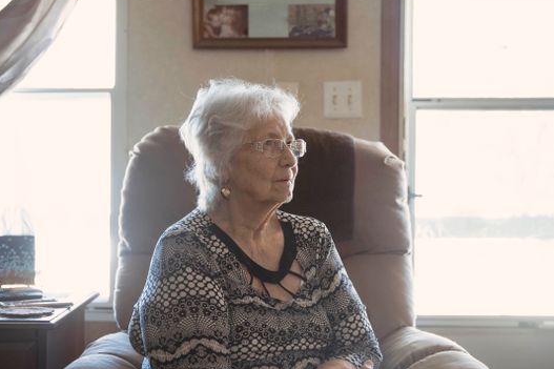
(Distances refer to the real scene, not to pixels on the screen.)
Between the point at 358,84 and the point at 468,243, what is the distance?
0.65 m

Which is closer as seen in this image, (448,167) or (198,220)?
(198,220)

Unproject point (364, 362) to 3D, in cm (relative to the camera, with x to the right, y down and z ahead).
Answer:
(19, 39, 158)

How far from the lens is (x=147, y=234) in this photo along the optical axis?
191 centimetres

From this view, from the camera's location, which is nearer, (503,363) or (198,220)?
(198,220)

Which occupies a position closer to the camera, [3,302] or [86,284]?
[3,302]

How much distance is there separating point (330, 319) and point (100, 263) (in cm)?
104

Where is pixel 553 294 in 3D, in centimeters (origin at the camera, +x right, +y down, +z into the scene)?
(92, 37, 245)

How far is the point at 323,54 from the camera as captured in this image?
2.33 m

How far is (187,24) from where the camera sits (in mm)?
2321

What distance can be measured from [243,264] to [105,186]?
959mm

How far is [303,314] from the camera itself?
1576 mm

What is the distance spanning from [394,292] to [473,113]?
2.62ft

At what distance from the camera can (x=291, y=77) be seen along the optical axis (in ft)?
7.65

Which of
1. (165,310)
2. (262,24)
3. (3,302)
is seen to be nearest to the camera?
(165,310)

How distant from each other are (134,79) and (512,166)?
1292 millimetres

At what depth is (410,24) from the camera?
240 centimetres

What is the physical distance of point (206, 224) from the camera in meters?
1.60

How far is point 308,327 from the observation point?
1572 mm

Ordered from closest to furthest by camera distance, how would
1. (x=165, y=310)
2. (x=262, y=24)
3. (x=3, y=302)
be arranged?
(x=165, y=310) → (x=3, y=302) → (x=262, y=24)

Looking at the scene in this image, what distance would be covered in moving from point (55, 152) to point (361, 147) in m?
1.04

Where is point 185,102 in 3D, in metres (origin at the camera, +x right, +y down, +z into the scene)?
(-0.30, -0.27, 2.32)

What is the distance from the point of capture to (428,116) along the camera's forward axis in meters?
2.43
